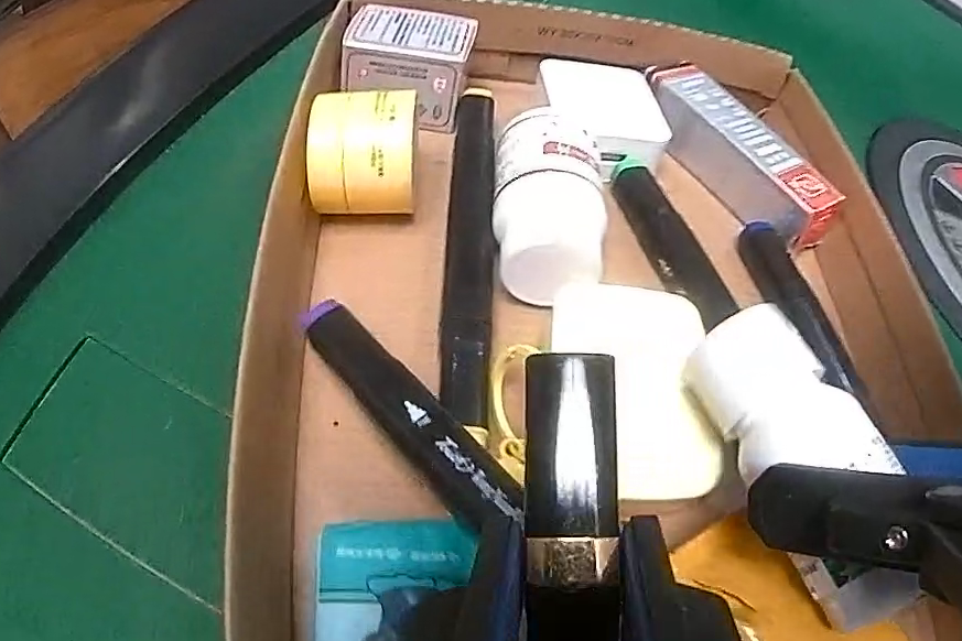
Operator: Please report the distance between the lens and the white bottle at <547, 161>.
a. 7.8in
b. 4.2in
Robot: a
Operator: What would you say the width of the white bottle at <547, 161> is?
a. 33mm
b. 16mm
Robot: a
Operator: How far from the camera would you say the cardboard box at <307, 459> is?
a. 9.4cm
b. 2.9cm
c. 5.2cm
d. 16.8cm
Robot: d
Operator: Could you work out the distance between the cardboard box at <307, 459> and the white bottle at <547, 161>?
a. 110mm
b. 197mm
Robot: a
